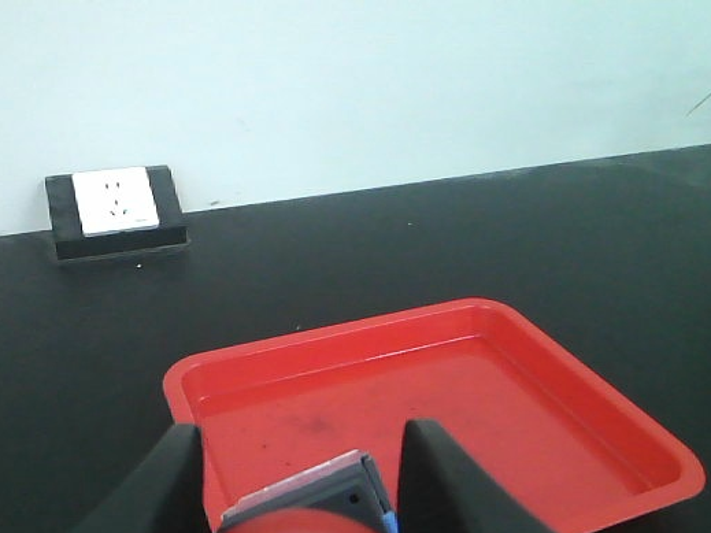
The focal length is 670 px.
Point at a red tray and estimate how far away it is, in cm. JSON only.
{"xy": [280, 404], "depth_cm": 55.7}
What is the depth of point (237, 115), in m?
0.856
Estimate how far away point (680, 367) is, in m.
0.620
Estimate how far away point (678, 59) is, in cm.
106.7
